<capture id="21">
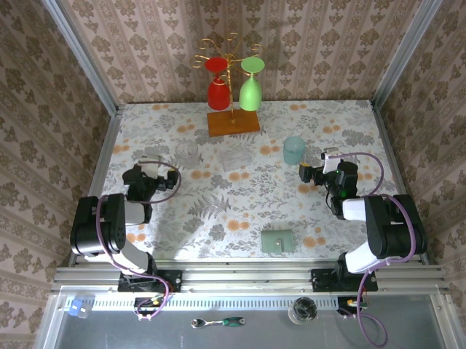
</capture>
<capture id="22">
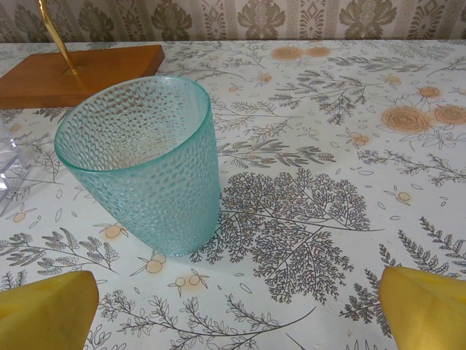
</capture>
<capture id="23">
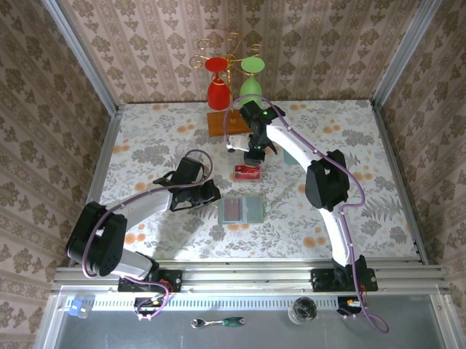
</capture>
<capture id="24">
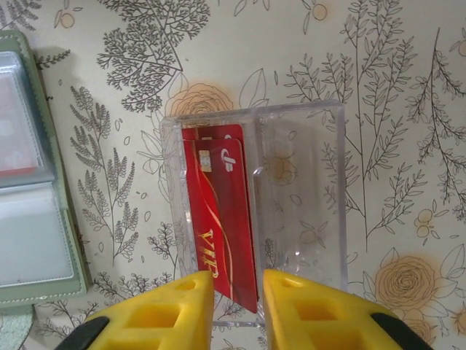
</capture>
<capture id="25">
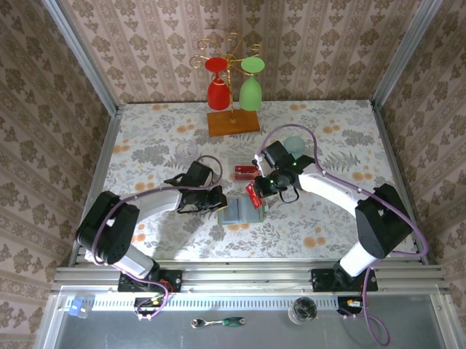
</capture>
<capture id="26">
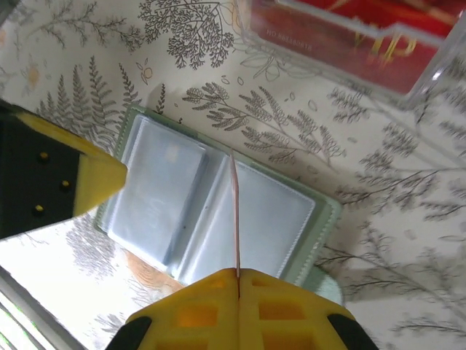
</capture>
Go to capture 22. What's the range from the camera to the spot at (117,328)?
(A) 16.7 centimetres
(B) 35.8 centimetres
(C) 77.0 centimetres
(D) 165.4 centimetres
A

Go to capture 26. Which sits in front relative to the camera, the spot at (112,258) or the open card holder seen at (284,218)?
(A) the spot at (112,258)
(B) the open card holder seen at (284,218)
B

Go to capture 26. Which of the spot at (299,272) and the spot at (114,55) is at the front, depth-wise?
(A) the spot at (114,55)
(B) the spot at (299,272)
B

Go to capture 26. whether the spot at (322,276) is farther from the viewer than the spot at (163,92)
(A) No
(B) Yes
A

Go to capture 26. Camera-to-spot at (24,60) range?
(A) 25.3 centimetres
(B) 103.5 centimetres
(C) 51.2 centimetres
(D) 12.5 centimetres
A

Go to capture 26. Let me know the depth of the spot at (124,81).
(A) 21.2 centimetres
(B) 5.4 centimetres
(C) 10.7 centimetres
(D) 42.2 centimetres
A

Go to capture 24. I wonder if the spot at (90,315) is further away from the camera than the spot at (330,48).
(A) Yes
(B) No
A

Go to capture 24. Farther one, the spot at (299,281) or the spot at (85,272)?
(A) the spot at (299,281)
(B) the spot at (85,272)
B

